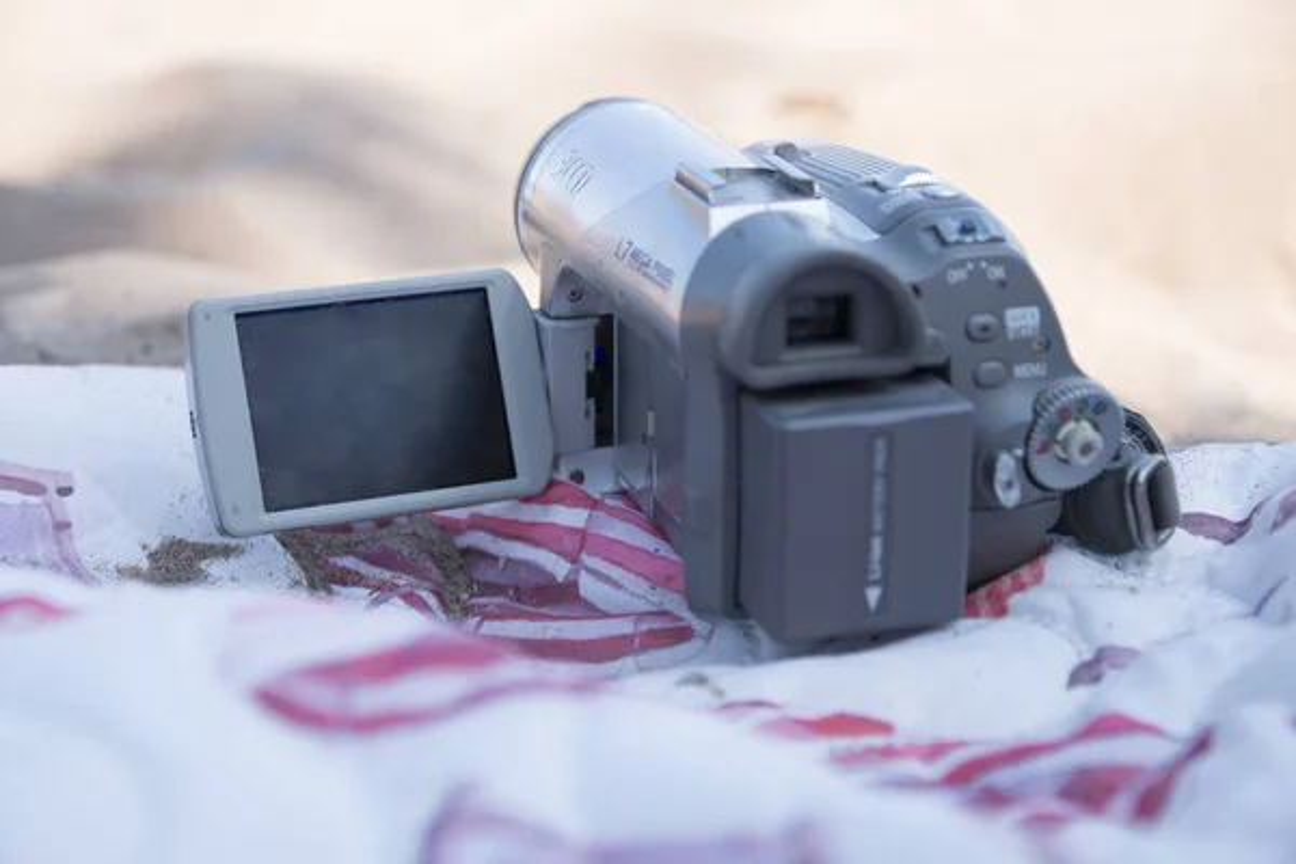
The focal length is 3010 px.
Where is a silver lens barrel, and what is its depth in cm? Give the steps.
Position in the image: (603, 169)
Opposite edges: (515, 212), (694, 126)
Span in pixels = √((694 − 515)² + (212 − 126)²) = 199 px
True span ≈ 3.9 cm
Distance = focal length × true span ÷ span in pixels = 3010 × 3.9 ÷ 199 = 59.0 cm
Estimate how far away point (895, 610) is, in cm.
49.6
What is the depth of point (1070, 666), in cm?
49.8
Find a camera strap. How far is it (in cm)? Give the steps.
Position in the image: (1126, 497)
Opposite edges: (1094, 551), (1161, 441)
Span in pixels = √((1161 − 1094)² + (551 − 441)²) = 129 px
True span ≈ 2.3 cm
Distance = focal length × true span ÷ span in pixels = 3010 × 2.3 ÷ 129 = 53.7 cm
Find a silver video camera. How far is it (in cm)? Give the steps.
Position in the image: (707, 385)
Opposite edges: (189, 333), (1156, 437)
Span in pixels = √((1156 − 189)² + (437 − 333)²) = 973 px
True span ≈ 16.9 cm
Distance = focal length × true span ÷ span in pixels = 3010 × 16.9 ÷ 973 = 52.3 cm
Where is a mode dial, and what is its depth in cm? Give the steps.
Position in the image: (1072, 435)
Opposite edges: (1046, 487), (1098, 385)
Span in pixels = √((1098 − 1046)² + (487 − 385)²) = 114 px
True span ≈ 2.0 cm
Distance = focal length × true span ÷ span in pixels = 3010 × 2.0 ÷ 114 = 52.8 cm
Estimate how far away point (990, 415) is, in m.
0.510
